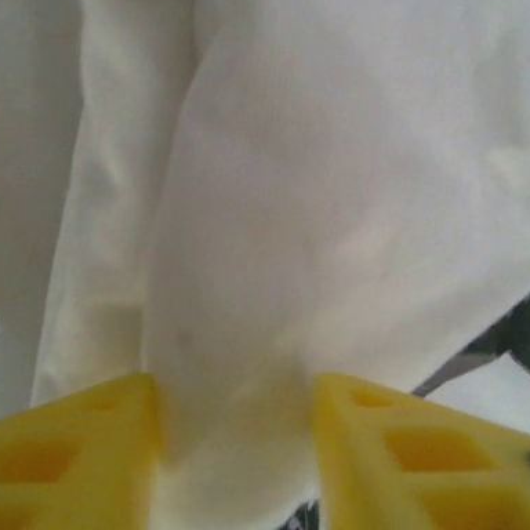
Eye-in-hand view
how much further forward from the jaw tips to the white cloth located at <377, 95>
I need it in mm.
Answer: Still 40 millimetres.
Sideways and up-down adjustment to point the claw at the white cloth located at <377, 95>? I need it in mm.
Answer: Translate 29 millimetres right and 43 millimetres up.
